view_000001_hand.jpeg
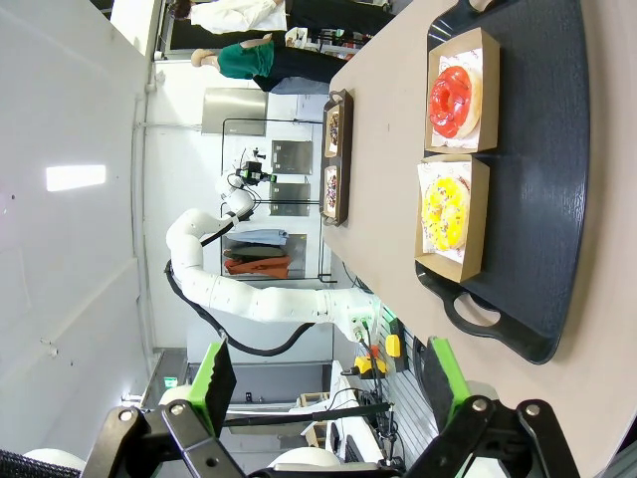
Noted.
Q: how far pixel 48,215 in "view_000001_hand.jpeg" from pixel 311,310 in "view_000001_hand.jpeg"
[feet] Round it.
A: About 7 feet
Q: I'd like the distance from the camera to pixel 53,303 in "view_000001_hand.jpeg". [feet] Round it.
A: About 7 feet
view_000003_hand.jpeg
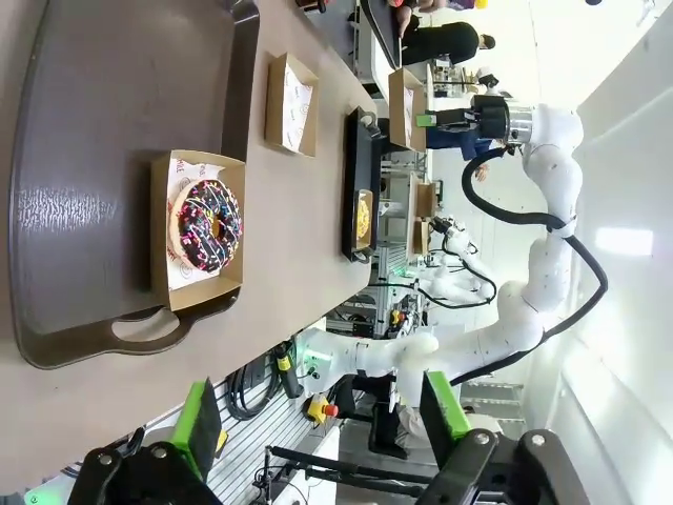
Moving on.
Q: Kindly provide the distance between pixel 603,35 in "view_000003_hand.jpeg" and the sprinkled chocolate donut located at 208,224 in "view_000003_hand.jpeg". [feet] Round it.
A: About 16 feet
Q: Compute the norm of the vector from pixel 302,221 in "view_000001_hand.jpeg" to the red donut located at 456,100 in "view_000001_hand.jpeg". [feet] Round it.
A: About 14 feet
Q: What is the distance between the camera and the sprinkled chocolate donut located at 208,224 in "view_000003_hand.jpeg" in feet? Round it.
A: About 1 foot
